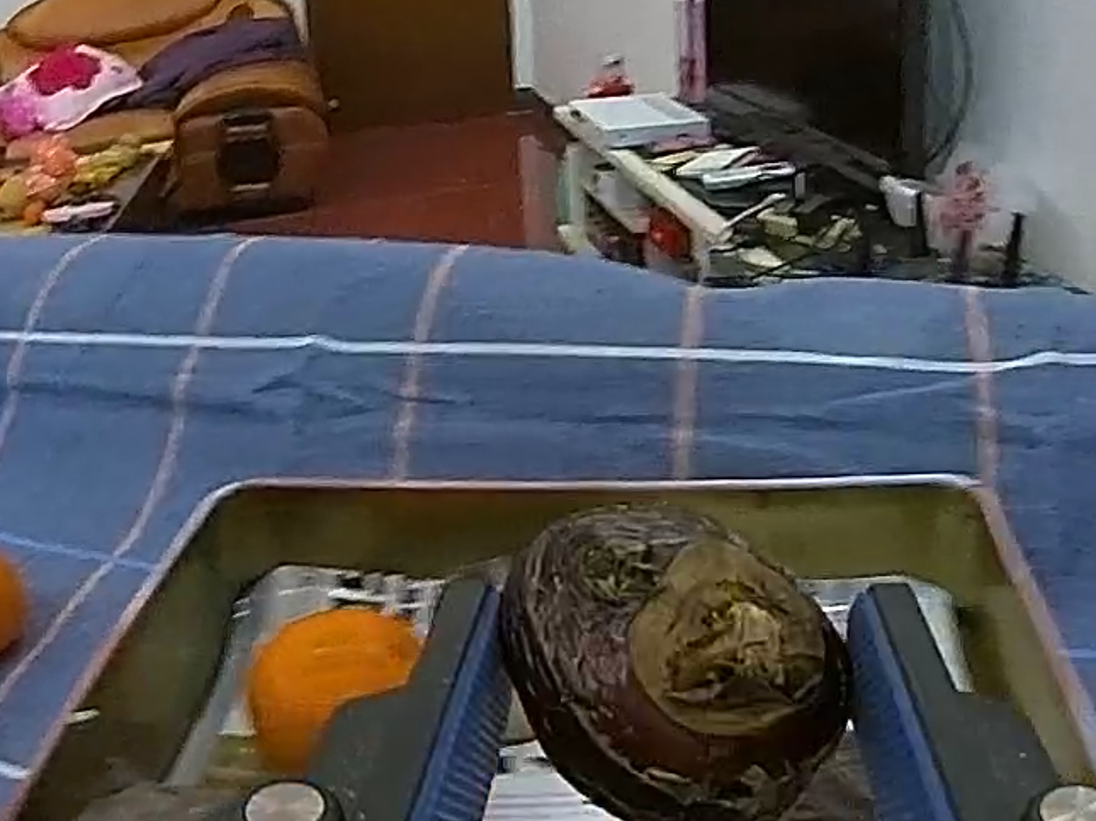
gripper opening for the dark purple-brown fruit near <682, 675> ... 4.0 centimetres
